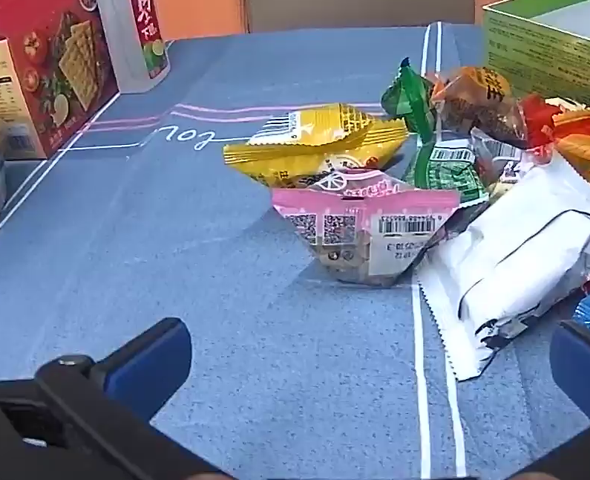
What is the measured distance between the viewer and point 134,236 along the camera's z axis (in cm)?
31.4

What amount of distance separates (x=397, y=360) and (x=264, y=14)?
0.769 m

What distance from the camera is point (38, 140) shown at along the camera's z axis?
395mm

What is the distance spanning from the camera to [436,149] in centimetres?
28.9

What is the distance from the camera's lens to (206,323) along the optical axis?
0.256 m

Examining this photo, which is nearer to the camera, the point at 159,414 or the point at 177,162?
the point at 159,414

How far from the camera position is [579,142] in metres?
0.220

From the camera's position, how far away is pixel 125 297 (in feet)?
0.907

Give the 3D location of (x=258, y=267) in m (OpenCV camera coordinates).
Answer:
(-0.019, 0.014, 0.281)

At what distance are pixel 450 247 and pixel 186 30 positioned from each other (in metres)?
0.811

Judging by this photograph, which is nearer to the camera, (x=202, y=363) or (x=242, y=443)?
(x=242, y=443)

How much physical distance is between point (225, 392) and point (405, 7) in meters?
0.776

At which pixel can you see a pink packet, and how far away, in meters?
(358, 212), 0.227 meters

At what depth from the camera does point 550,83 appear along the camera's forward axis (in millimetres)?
351

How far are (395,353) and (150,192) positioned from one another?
19.9 centimetres

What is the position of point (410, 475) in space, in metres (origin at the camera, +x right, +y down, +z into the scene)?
(0.039, 0.085, 0.181)

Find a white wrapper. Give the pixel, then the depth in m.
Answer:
(536,257), 0.199 m

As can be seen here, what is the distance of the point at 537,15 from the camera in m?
0.405

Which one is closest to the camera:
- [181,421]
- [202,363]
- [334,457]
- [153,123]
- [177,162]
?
[334,457]
